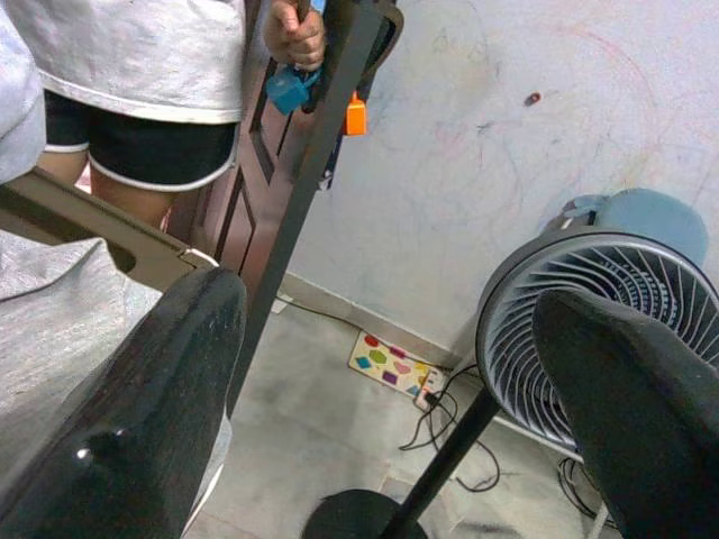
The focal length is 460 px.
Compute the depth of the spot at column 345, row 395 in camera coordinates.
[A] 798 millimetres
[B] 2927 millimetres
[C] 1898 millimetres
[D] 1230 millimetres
[D]

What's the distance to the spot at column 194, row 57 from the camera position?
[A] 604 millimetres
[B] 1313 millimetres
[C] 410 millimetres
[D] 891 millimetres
[A]

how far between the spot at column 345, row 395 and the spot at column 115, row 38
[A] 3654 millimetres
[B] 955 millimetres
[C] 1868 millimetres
[B]

